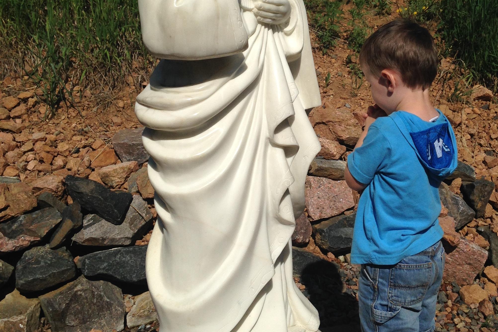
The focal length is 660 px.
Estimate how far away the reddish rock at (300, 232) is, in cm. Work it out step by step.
Endpoints: (305, 213), (297, 246)
Actual span ~ 22.6 cm
Span in the image = sqrt((305 - 297)**2 + (246 - 213)**2) = 34 px
Depth = focal length * actual span / span in the image = 660 * 22.6 / 34 = 438.7 cm
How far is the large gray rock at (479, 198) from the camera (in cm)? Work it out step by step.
Endpoints: (476, 179), (476, 218)
Actual span ~ 27.3 cm
Span in the image = 218 - 179 = 39 px
Depth = focal length * actual span / span in the image = 660 * 27.3 / 39 = 462.0 cm
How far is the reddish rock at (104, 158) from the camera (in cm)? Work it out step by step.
Endpoints: (90, 165), (118, 157)
Actual span ~ 19.2 cm
Span in the image = sqrt((118 - 90)**2 + (165 - 157)**2) = 29 px
Depth = focal length * actual span / span in the image = 660 * 19.2 / 29 = 437.0 cm
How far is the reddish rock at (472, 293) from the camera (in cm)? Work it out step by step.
Endpoints: (459, 294), (488, 294)
Actual span ~ 17.7 cm
Span in the image = 488 - 459 = 29 px
Depth = focal length * actual span / span in the image = 660 * 17.7 / 29 = 402.8 cm
